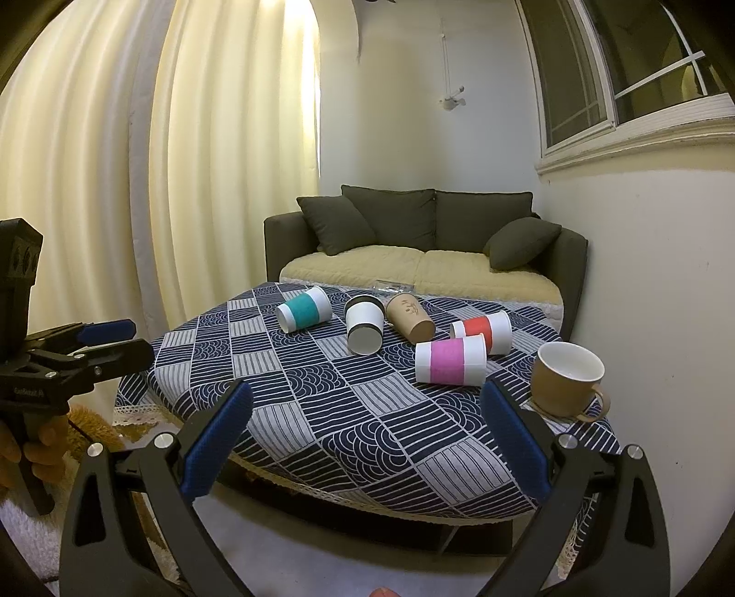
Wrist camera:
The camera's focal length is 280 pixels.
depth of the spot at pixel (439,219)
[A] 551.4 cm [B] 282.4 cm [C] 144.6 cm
C
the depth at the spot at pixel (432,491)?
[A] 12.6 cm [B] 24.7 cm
B
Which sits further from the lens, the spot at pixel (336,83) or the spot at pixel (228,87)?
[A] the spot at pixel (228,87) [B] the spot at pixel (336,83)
B
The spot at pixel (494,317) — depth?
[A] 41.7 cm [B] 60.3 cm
A
